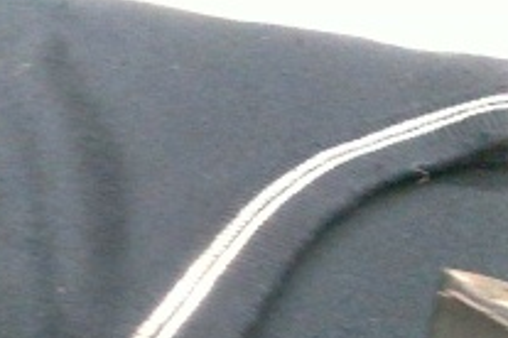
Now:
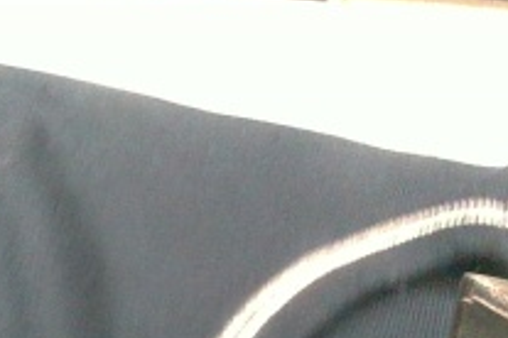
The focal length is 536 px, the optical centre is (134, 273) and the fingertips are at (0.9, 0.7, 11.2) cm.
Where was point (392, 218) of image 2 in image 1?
[417, 112]
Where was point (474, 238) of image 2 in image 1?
[503, 128]
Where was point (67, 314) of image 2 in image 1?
[82, 205]
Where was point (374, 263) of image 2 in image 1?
[395, 154]
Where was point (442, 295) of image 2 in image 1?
[464, 186]
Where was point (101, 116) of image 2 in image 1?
[122, 28]
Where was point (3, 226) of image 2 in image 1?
[21, 129]
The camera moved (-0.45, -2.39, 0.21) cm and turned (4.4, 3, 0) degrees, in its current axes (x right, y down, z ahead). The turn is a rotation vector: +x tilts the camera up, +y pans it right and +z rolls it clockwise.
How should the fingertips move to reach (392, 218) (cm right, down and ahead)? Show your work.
In image 1: (417, 112)
Lens distortion: small
Corrected for the turn = (417, 112) rotated by (-4.4, -3, 0) degrees = (377, 159)
Parallax in y = 159 - 218 = -59 px
Pixels from centre = 159 - 273 = -114 px
Depth = (focal length * move down - pixels from centre * move ahead) / parallax = (536 * (-2.39) - (-114) * 0.21) / (-59) = (-1281.04 - (-23.94)) / (-59) = -1257.1 / (-59) = 21.3 cm
Right of the camera = (x - centre x) * depth / focal length = (392 - 134) * 21.3 / 536 = 10.3 cm
Down from the camera = (y - centre y) * depth / focal length = (218 - 273) * 21.3 / 536 = -2.2 cm
From the fingertips = (right, down, depth) - fingertips = (10.3, -2.2, 21.3) - (0.9, 0.7, 11.2) = (9.4, -2.9, 10.1) cm
Would closing now pinch that exact spot? no
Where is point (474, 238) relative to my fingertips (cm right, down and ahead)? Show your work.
In image 1: (503, 128)
Lens distortion: small
Corrected for the turn = (503, 128) rotated by (-4.4, -3, 0) degrees = (457, 175)
Parallax in y = 175 - 238 = -63 px
Pixels from centre = 175 - 273 = -98 px
Depth = (focal length * move down - pixels from centre * move ahead) / parallax = (536 * (-2.39) - (-98) * 0.21) / (-63) = (-1281.04 - (-20.58)) / (-63) = -1260.46 / (-63) = 20.0 cm
Right of the camera: about 12.9 cm
Down from the camera: about -1.3 cm
From the fingertips = (right, down, depth) - fingertips = (12.9, -1.3, 20.0) - (0.9, 0.7, 11.2) = (12.0, -2.0, 8.8) cm
Would closing now pinch that exact spot? no
